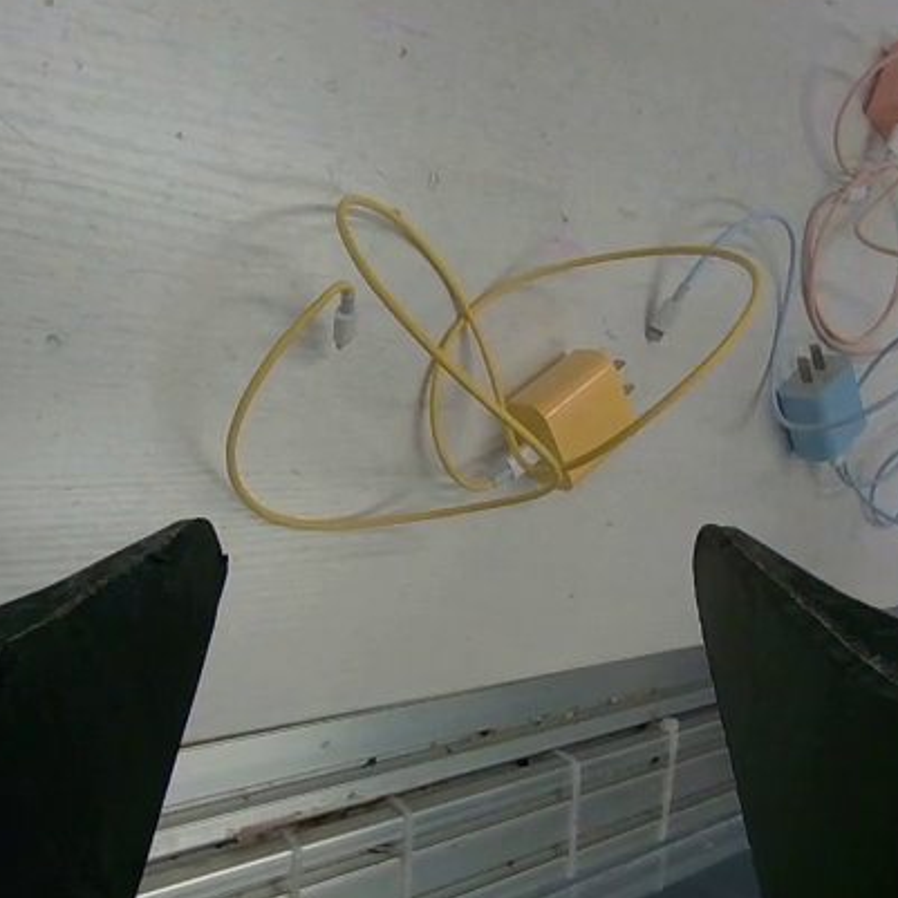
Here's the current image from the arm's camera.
If the light blue plug near <818, 397> swapped spots with whatever lies at the centre of the frame, would the centre item head left or right?
A: left B: right
B: right
Is it wrong to say the light blue plug near <818, 397> isn't to the right of the yellow plug near <574, 404>?
A: yes B: no
A: yes
